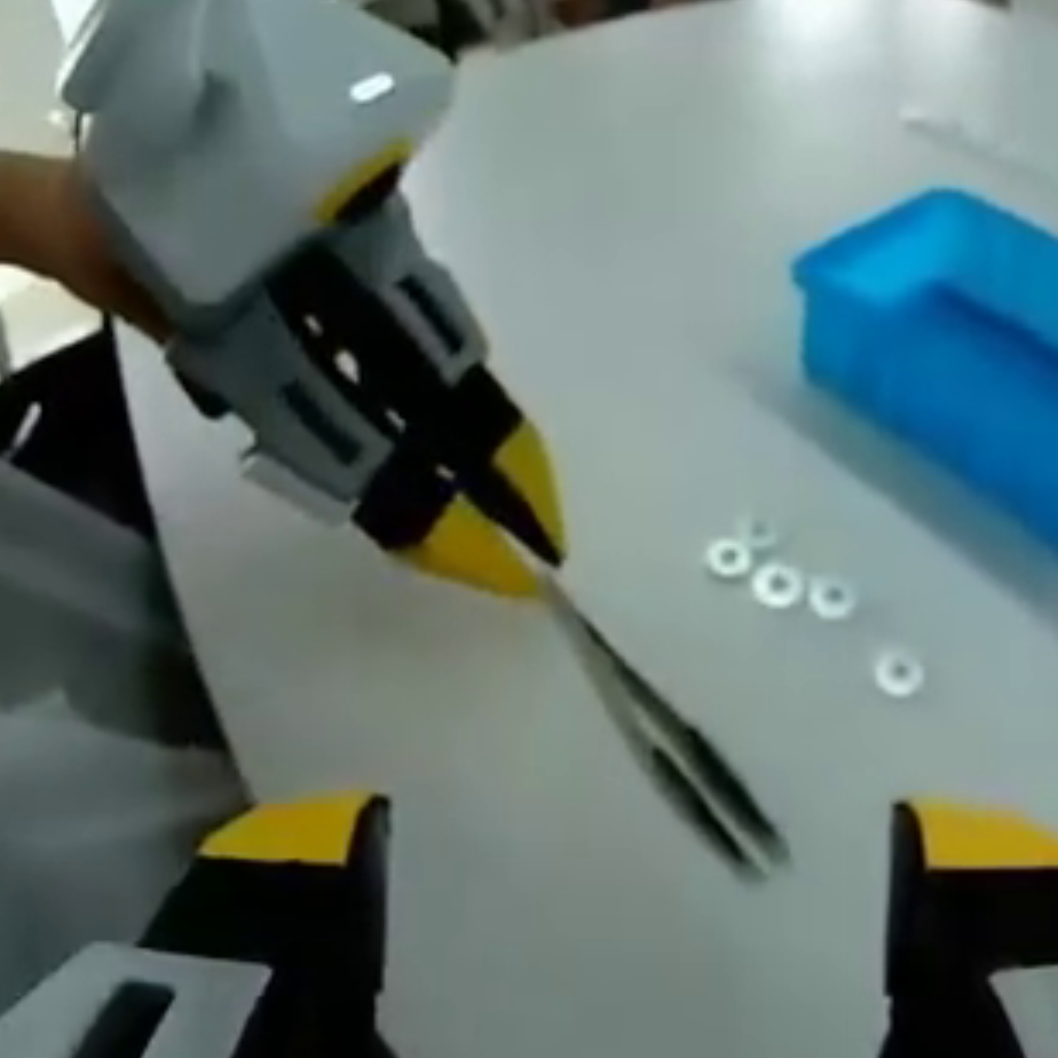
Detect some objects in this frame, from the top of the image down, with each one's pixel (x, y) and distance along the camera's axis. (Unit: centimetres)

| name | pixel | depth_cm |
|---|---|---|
| white ring | [774, 585] | 23.7 |
| white ring | [898, 674] | 21.0 |

